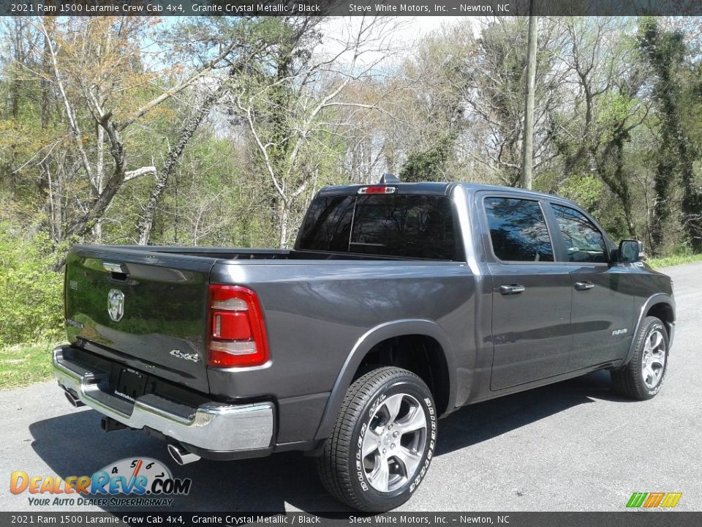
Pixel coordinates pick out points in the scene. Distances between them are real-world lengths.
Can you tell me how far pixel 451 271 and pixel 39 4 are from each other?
17.5 metres

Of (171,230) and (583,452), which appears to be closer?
(583,452)

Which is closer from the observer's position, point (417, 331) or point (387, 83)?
point (417, 331)

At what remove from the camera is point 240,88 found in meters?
16.6

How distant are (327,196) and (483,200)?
1.34m

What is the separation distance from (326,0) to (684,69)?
67.1 feet

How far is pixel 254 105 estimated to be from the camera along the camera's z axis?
16344 millimetres

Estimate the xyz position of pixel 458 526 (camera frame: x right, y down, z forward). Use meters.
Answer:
(0.59, 1.44, 3.34)

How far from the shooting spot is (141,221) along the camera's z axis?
24.2 m

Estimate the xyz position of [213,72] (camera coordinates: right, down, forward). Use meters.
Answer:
(-4.01, -5.57, 17.78)

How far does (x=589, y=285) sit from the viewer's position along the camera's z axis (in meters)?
4.93

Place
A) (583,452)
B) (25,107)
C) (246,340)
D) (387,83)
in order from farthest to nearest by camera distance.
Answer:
(25,107), (387,83), (583,452), (246,340)

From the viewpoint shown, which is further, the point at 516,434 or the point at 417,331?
the point at 516,434

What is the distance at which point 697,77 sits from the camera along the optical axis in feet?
96.8

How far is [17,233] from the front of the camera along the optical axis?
49.8 feet

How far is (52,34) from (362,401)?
17.0 meters

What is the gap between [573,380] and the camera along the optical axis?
6.54 meters

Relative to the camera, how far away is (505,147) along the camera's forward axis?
2798 centimetres

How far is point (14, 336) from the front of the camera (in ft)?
30.5

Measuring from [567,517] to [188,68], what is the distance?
58.3 ft

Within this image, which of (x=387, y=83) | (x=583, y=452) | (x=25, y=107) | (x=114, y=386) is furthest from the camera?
(x=25, y=107)

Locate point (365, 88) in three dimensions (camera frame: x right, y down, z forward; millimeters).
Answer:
(417, -4866, 16969)

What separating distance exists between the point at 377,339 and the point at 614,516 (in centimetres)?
170
